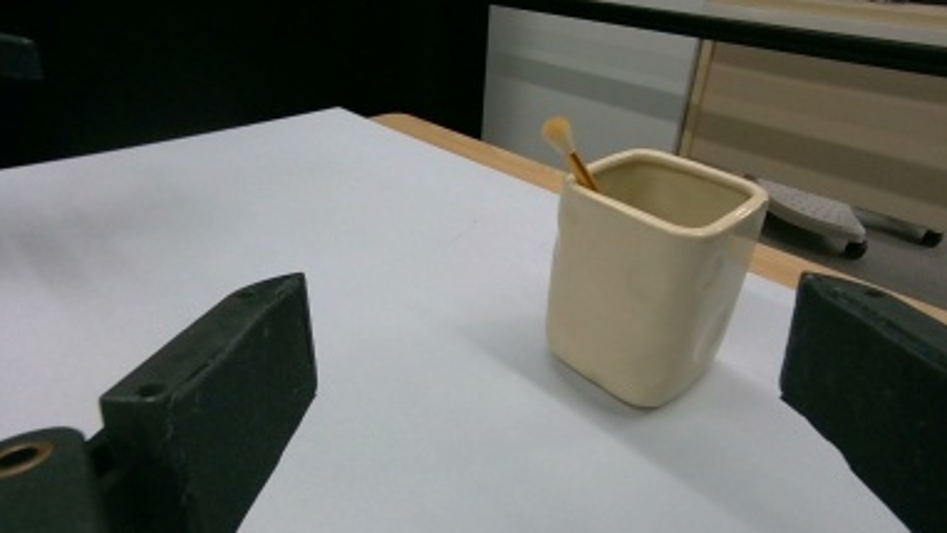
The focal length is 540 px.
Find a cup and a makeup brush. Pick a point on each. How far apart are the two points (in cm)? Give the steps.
Cup: pixel (658, 234), depth ~ 22.2 cm
Makeup brush: pixel (556, 132), depth ~ 23.8 cm
Offset in the image plane ~ 6.1 cm
Depth offset = 23.8 - 22.2 = 1.6 cm
Distance = sqrt(offset in the image plane**2 + depth offset**2) = sqrt(6.1**2 + 1.6**2) = 6.3 cm
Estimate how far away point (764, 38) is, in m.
0.97
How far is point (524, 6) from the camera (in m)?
1.30
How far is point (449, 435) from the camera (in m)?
0.26
